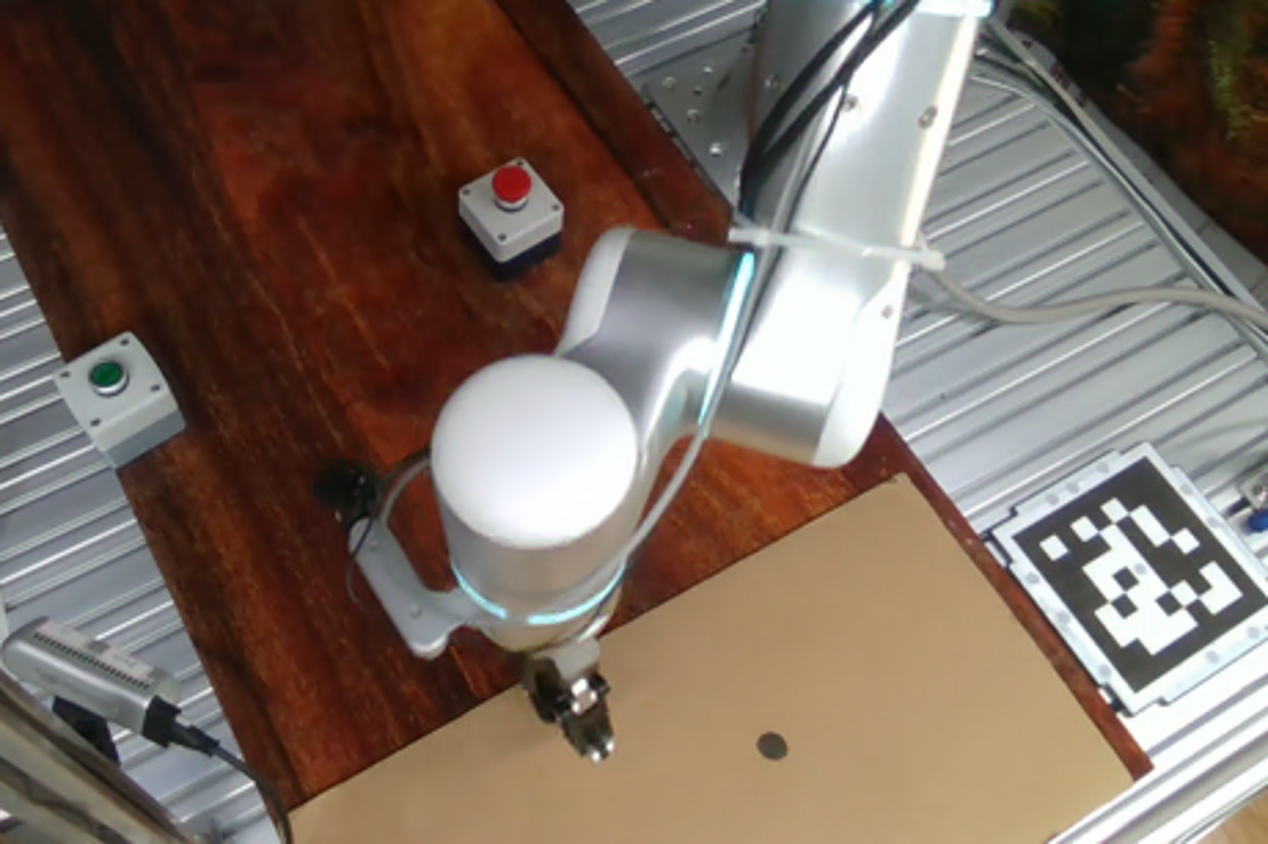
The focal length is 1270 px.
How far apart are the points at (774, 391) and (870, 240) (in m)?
0.087
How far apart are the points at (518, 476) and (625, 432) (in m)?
0.051
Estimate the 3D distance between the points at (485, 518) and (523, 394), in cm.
5.6
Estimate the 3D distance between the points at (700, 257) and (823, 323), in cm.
7.5
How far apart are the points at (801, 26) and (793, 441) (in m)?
0.205
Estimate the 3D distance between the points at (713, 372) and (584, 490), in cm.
12.5
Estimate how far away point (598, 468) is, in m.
0.536
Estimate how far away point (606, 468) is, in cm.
53.7
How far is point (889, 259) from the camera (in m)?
0.606
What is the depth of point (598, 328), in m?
0.613
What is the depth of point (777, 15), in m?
0.589
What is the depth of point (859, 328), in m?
0.614
